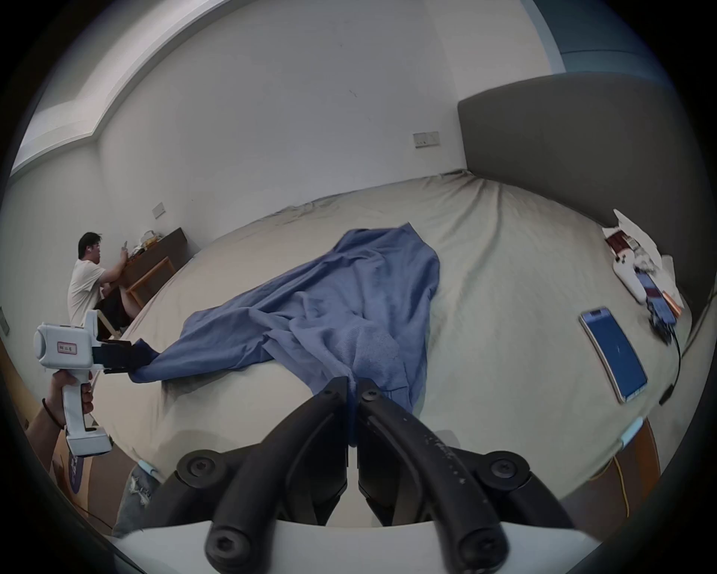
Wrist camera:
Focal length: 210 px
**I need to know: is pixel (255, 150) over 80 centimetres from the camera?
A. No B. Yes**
B.

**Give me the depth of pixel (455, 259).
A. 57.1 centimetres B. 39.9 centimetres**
B.

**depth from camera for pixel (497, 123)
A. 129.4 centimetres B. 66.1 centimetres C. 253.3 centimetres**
B.

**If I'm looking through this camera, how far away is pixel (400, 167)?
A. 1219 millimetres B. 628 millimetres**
A.

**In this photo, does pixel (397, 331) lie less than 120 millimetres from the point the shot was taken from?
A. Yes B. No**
B.

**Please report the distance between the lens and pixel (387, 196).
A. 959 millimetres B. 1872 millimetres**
A.

